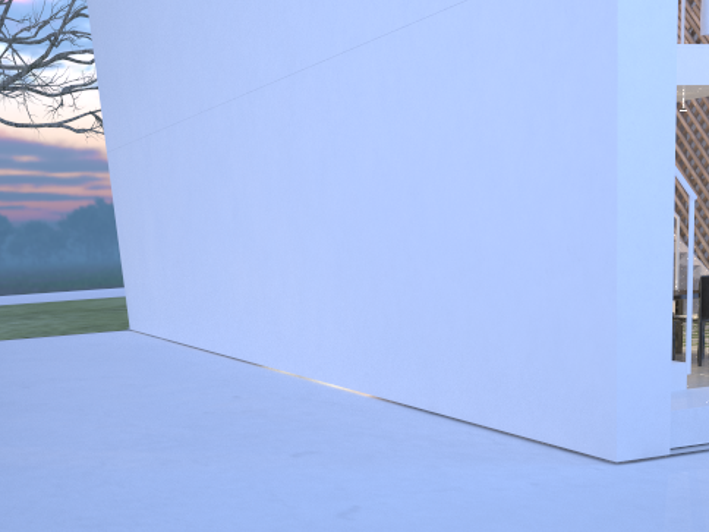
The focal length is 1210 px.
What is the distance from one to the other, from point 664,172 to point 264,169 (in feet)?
10.9

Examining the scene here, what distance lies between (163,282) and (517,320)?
546 cm

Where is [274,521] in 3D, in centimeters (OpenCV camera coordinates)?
(-21, 64, 313)

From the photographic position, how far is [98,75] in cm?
1057

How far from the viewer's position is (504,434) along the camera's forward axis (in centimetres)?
427

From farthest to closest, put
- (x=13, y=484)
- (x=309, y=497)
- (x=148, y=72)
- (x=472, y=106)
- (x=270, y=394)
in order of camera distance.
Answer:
(x=148, y=72)
(x=270, y=394)
(x=472, y=106)
(x=13, y=484)
(x=309, y=497)

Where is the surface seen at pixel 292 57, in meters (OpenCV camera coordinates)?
(-0.27, -0.89, 6.11)

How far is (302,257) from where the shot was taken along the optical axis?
622 centimetres

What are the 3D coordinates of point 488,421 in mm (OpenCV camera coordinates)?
(479, 536, 4387)

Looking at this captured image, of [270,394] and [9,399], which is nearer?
[270,394]

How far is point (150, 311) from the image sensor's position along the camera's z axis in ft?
32.2

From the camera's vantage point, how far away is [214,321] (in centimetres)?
797

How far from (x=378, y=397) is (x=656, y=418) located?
6.53 ft

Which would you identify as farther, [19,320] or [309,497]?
[19,320]

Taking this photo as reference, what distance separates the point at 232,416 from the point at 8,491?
146 cm

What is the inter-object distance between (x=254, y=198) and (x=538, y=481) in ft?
12.2

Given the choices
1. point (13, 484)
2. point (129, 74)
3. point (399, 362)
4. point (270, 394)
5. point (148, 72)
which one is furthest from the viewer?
point (129, 74)

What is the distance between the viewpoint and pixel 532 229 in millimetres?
4033

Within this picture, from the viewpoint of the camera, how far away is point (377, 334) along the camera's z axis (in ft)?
17.6

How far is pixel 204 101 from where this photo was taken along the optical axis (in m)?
7.65

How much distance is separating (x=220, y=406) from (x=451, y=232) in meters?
1.48

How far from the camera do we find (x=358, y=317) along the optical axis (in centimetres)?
556

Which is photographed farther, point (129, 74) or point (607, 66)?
point (129, 74)
